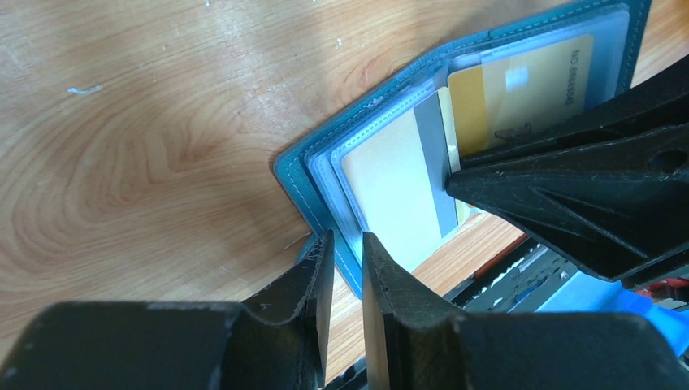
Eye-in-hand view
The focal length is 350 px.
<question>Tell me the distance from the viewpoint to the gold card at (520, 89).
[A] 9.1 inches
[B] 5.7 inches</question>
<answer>B</answer>
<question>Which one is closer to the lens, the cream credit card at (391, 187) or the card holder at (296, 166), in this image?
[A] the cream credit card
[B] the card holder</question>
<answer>B</answer>
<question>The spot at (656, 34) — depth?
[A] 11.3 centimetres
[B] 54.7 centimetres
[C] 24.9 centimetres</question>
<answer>C</answer>
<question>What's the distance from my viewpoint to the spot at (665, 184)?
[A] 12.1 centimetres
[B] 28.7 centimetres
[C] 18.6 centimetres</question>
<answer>A</answer>
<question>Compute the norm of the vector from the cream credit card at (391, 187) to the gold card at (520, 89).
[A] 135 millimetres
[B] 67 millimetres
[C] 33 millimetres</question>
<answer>B</answer>
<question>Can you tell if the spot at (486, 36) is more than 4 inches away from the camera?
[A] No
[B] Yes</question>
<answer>B</answer>
